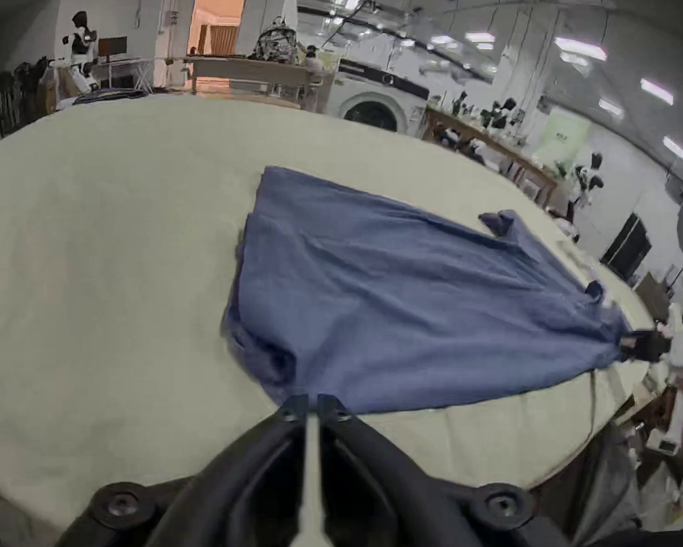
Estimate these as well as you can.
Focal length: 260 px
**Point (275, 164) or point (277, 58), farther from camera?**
Point (277, 58)

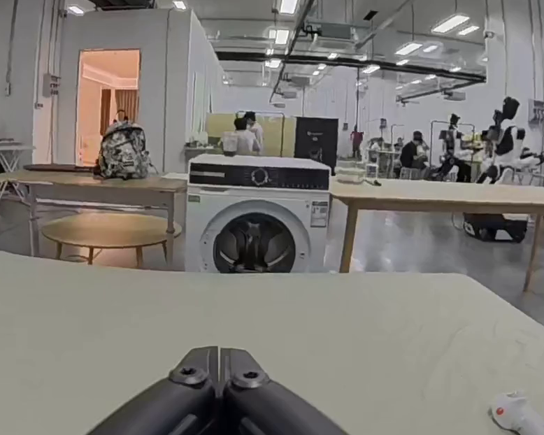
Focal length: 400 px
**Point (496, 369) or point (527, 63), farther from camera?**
Point (527, 63)

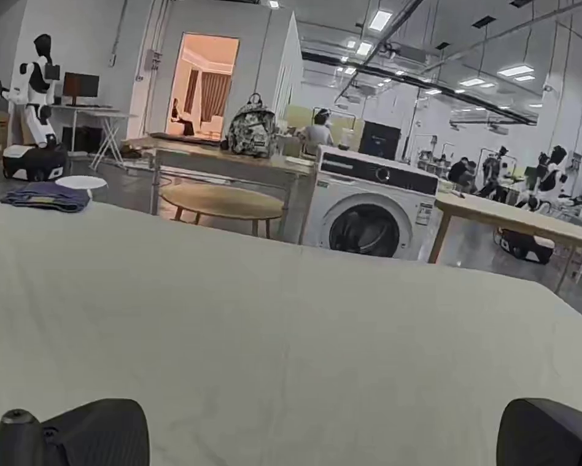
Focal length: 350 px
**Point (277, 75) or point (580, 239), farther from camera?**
Point (277, 75)

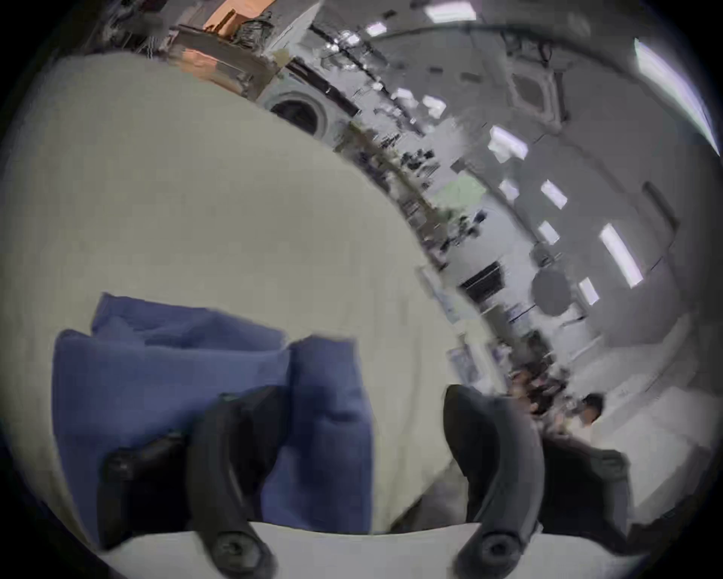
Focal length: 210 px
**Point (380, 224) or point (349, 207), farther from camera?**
Point (380, 224)

